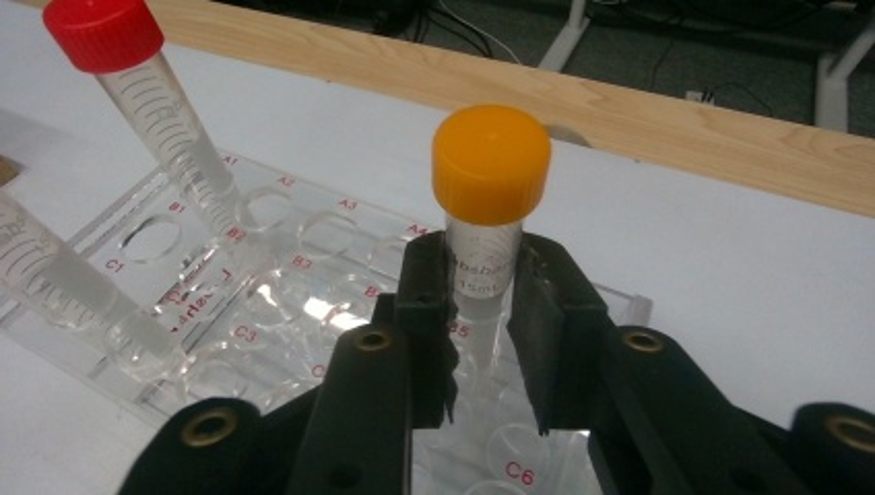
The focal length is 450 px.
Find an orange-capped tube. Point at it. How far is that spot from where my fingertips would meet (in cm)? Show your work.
Where the fingertips would meet: pixel (472, 273), depth: about 11.2 cm
Orange-capped tube: pixel (490, 147), depth: about 6.5 cm
Forward = object depth - fingertip depth = 6.5 - 11.2 = -4.7 cm
Right of the fingertips: about -0.1 cm
Down from the fingertips: about -2.1 cm
Distance = sqrt(forward^2 + right^2 + down^2) = sqrt((-4.7)^2 + (-0.1)^2 + (-2.1)^2) = 5.1 cm
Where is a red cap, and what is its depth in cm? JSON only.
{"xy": [108, 36], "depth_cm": 9.8}
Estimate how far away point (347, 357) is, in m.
0.067
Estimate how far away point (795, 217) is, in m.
0.218
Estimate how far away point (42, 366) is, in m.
0.184
